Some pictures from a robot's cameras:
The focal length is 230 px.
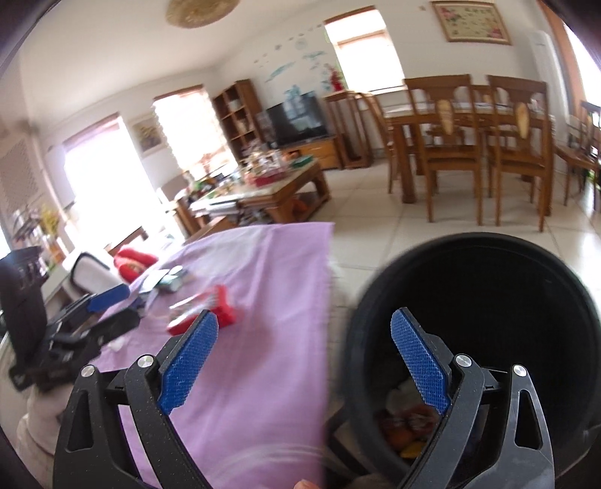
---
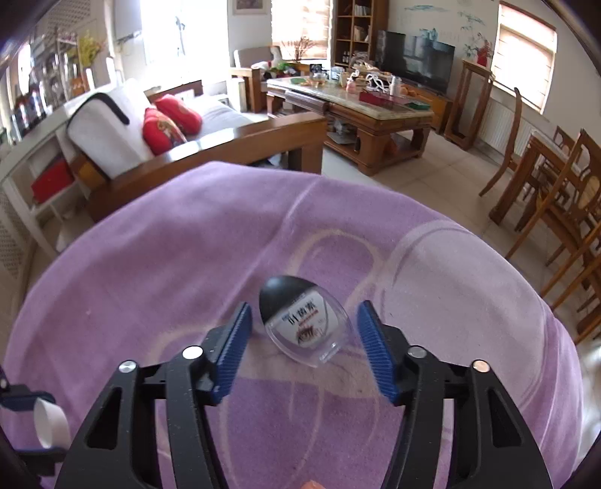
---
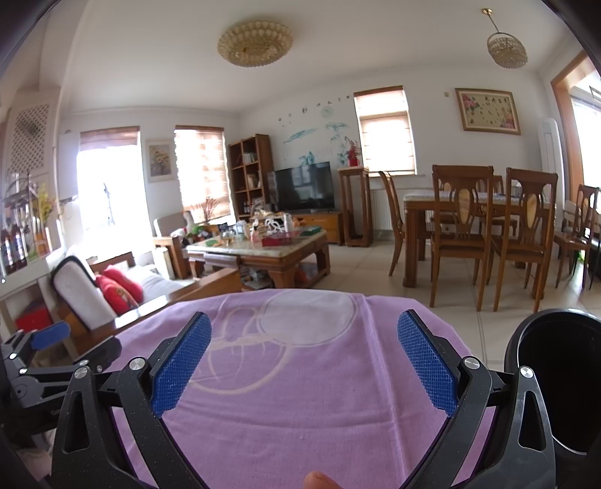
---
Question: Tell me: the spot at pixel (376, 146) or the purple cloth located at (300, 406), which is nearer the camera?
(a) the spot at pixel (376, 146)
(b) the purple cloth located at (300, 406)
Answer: b

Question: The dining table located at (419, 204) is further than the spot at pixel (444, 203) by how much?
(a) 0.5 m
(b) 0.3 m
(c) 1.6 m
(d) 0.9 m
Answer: b

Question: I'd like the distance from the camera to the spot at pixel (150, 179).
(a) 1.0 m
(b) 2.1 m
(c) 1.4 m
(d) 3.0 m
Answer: d

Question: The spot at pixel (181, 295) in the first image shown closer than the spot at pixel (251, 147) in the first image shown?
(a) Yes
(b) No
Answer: a

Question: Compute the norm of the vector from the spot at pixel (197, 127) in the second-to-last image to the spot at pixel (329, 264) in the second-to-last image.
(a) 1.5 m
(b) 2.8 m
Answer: a

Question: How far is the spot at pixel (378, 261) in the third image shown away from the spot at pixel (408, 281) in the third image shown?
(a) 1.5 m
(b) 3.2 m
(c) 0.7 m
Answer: c

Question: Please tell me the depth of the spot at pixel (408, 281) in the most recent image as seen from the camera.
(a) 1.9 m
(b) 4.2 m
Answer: a

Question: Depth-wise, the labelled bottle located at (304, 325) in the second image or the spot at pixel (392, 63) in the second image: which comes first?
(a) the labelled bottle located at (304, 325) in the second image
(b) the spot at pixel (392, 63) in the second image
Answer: a

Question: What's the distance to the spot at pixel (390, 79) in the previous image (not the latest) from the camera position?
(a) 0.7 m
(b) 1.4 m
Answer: b

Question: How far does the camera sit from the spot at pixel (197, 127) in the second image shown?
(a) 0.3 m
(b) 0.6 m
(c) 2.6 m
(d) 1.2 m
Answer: d

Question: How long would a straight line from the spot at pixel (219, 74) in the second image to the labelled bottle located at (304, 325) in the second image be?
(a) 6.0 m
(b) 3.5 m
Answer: b

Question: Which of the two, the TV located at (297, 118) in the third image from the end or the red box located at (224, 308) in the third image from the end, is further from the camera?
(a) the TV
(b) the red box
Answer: a

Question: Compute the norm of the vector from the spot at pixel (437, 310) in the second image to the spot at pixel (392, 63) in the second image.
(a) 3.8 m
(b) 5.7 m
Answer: a

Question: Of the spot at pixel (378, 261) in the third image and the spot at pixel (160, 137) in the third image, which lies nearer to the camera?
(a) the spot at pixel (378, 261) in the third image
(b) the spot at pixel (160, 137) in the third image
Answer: a

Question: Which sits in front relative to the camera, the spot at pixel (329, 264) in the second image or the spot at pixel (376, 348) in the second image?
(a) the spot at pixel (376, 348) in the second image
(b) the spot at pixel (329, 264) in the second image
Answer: a

